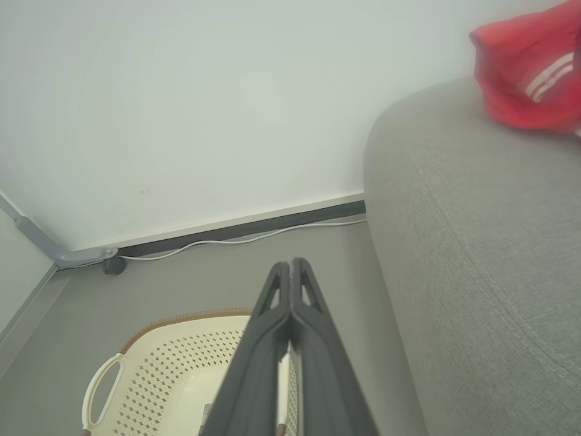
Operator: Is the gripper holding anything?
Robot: No, its fingers are closed together with nothing visible held between them.
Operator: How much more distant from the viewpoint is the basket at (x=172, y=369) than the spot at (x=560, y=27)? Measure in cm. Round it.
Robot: 29
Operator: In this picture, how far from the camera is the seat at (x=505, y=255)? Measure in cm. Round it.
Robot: 22
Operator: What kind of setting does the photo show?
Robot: Indoors, a room with a grey floor and a plain white wall
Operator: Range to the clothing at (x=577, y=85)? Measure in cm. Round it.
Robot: 25
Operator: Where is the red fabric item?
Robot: On top of the grey upholstered furniture
